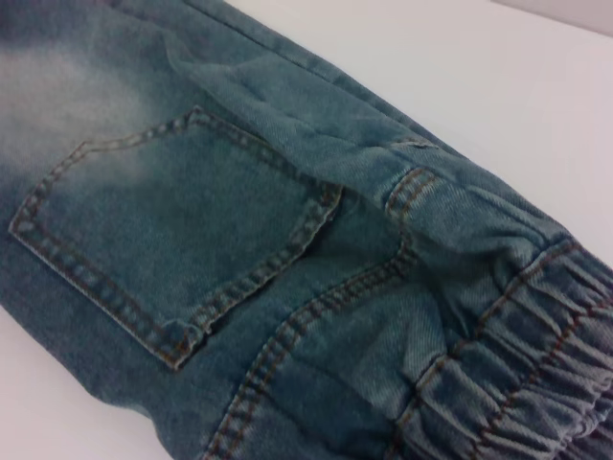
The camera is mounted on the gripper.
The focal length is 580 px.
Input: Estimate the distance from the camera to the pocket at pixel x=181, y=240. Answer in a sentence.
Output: The pocket at pixel x=181, y=240 appears at a camera distance of 10.9 in.
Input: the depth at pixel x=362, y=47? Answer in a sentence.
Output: The distance from the camera to pixel x=362, y=47 comes out to 13.5 in.
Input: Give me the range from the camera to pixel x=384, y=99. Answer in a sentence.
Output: The estimated depth of pixel x=384, y=99 from the camera is 12.6 in.
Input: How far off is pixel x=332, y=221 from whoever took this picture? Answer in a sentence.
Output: Measured from the camera, pixel x=332, y=221 is 10.6 in away.
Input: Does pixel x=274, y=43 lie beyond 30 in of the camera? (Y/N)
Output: N
